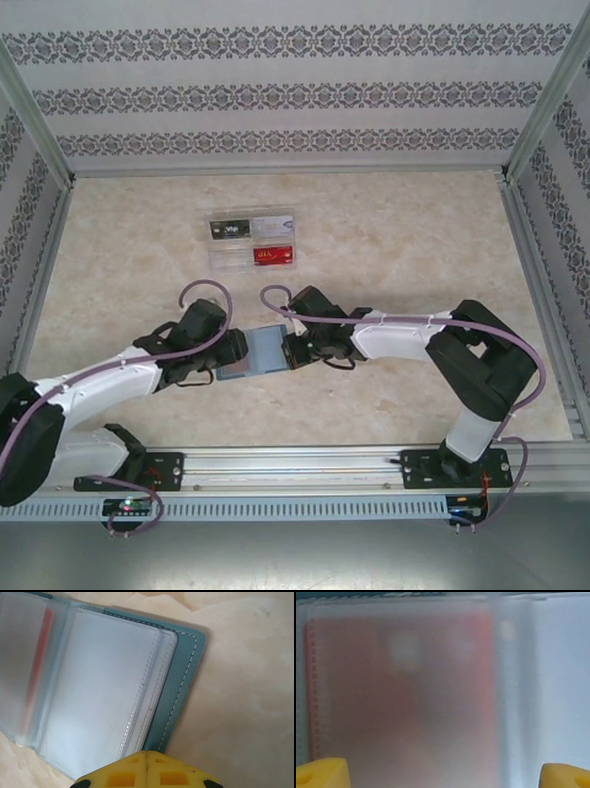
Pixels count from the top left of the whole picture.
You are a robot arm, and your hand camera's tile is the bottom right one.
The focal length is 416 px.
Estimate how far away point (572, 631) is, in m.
0.142
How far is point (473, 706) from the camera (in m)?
0.124
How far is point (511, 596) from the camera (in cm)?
14.0
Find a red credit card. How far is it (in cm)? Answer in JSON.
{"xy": [397, 691], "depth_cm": 11.6}
